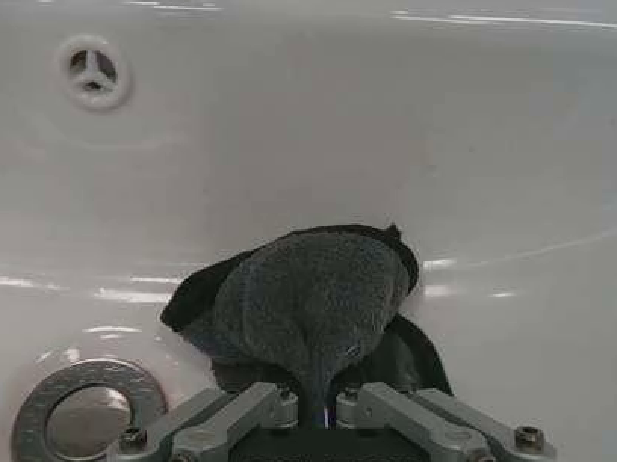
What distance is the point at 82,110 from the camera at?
24.3 centimetres
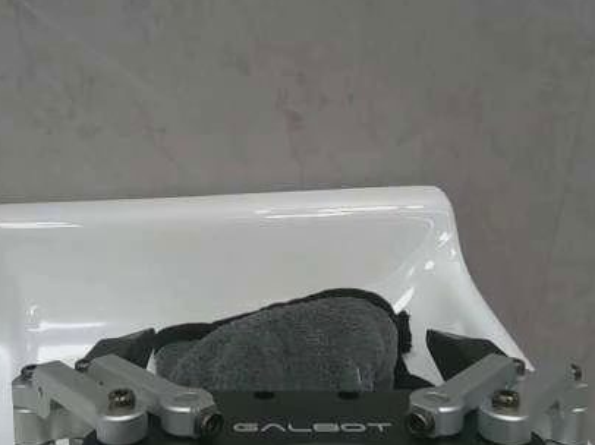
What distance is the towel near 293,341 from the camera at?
22.3 centimetres
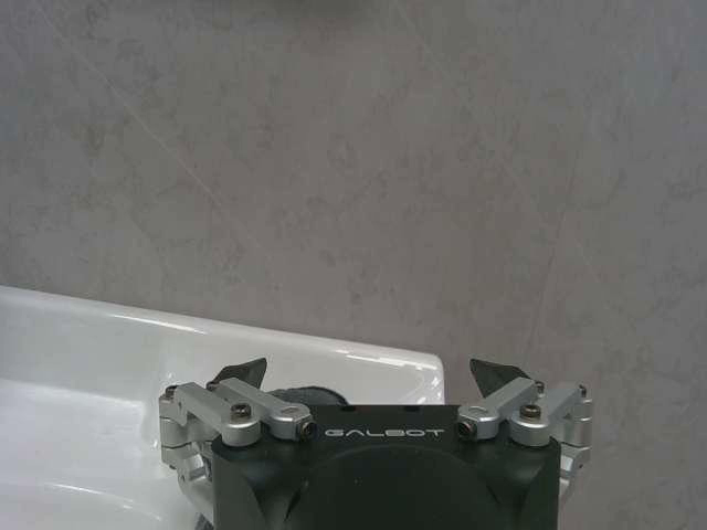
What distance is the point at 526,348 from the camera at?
37.7 centimetres
